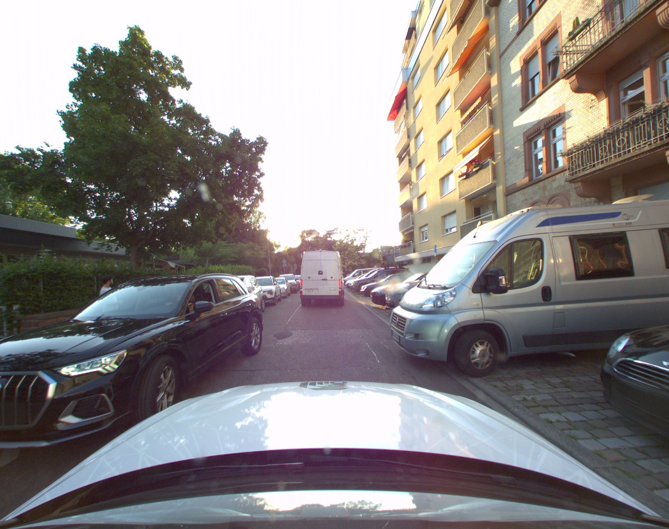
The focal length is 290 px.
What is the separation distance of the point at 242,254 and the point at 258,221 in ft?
102

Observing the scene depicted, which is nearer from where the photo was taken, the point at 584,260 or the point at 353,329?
the point at 584,260

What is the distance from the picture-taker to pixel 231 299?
4877 millimetres

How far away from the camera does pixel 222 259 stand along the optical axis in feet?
100

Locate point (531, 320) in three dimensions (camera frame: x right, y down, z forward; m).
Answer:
(2.85, 0.81, 4.42)

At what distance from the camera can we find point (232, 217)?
16743 mm

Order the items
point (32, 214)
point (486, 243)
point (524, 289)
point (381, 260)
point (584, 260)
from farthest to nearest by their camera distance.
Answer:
point (381, 260), point (32, 214), point (584, 260), point (486, 243), point (524, 289)

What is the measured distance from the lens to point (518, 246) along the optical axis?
16.7ft

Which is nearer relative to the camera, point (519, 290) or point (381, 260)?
point (519, 290)

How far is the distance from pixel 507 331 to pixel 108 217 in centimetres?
1557

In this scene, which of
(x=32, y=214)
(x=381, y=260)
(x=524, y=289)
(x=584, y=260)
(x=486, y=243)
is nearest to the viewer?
(x=524, y=289)

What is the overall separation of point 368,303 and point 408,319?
34.4ft

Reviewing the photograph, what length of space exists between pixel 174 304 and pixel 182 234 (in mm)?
12658

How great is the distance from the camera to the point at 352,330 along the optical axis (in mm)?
8031

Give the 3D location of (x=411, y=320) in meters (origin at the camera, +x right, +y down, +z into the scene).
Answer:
(1.19, 0.88, 4.69)

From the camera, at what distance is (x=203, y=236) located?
16884 millimetres

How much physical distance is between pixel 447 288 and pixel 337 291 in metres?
8.57

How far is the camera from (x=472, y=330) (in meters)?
4.47

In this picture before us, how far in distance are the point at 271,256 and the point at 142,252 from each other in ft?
103

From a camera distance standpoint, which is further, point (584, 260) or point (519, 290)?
point (584, 260)

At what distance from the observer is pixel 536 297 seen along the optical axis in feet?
14.6

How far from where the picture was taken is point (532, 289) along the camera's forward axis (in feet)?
14.6

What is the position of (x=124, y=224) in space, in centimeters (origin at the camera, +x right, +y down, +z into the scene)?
(-969, -179, 1299)
